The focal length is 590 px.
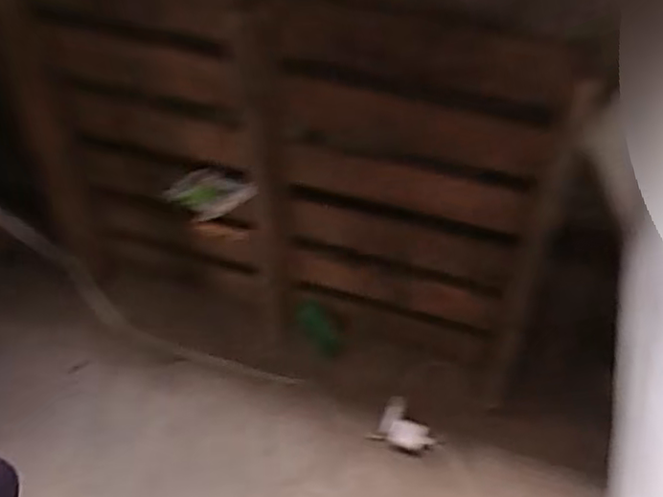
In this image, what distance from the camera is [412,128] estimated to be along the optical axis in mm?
964

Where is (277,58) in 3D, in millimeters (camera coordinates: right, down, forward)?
(-85, -305, 958)

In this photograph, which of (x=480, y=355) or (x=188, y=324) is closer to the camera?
(x=480, y=355)

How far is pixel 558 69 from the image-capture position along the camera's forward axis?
0.80 metres

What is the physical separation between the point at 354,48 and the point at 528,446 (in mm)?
816

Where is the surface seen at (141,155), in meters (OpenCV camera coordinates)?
(-0.359, -0.179, 1.175)

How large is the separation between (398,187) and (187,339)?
0.68 meters

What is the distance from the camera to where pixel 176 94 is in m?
1.07

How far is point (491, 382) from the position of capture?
1.15m

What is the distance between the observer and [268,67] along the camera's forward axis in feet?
3.20

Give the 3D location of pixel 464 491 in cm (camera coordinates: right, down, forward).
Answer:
(25.3, 46.0, 111.8)

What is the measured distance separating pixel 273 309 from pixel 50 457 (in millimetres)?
525

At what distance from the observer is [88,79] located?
110.5cm

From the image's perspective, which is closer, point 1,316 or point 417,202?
point 417,202

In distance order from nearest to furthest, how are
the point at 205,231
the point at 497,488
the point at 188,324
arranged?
the point at 497,488, the point at 205,231, the point at 188,324

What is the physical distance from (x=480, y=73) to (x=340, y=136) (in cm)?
27.7

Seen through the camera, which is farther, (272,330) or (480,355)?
(272,330)

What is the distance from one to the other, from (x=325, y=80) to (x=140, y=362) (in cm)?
74.6

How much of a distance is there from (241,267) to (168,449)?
40.4cm

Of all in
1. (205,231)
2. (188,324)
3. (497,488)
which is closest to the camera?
(497,488)

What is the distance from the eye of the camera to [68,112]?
3.810 feet

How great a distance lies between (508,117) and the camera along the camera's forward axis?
877 millimetres

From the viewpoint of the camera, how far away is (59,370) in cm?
131.6
